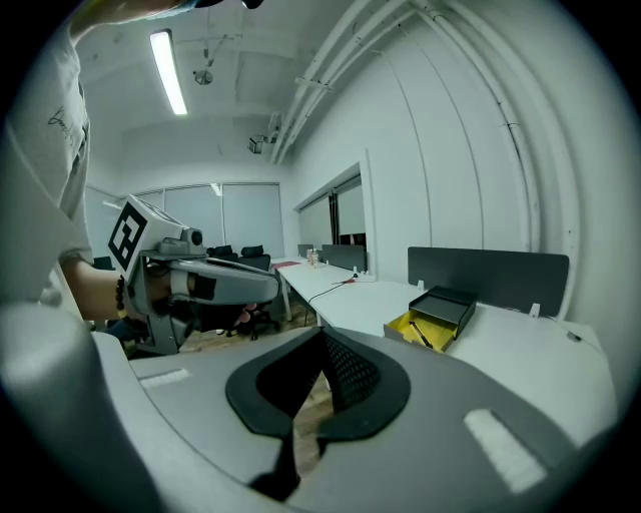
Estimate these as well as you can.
The point at x=388, y=287 or the point at x=189, y=191, farther from camera? Answer in a sentence.
Answer:
Between the point at x=388, y=287 and the point at x=189, y=191, the more distant from the lens is the point at x=189, y=191.
Give me the depth of the point at x=205, y=138. [m] Roughly is fine. Answer in a sentence.
Answer:
By my estimate, the point at x=205, y=138 is 2.3 m from the camera.
need distance the point at x=427, y=204 to the point at x=189, y=191
[m] Roughly is fine. Reply in plain English.
Answer:
Straight-line distance, the point at x=427, y=204 to the point at x=189, y=191: 3.7 m.
Give me the range from the camera to the point at x=220, y=186. [m] Roughly is fine. Answer in a sentence.
Answer:
The distance between the lens and the point at x=220, y=186 is 2.6 m.
Which is closer to the camera if you compare the point at x=384, y=243 and the point at x=237, y=228? Answer in a sentence.
Answer:
Weighing the point at x=384, y=243 against the point at x=237, y=228 for camera distance, the nearer is the point at x=384, y=243.
Estimate how far the point at x=384, y=243 lies from the point at x=237, y=228 in the physical scene. [m] Roughly is fine. Answer in a sentence.
Answer:
Measured in 3D, the distance from the point at x=237, y=228 to the point at x=384, y=243 is 2.8 m.
What's the distance to the point at x=427, y=204 from the camera position? [m] Roughly is fine. Answer in a sentence.
Answer:
The range from the camera to the point at x=427, y=204 is 0.8 m.
Determine the distance from the point at x=388, y=287 to the point at x=205, y=138. [m] Roughly is fine. Answer in a sentence.
Answer:
The distance separating the point at x=388, y=287 and the point at x=205, y=138 is roughly 4.2 m.
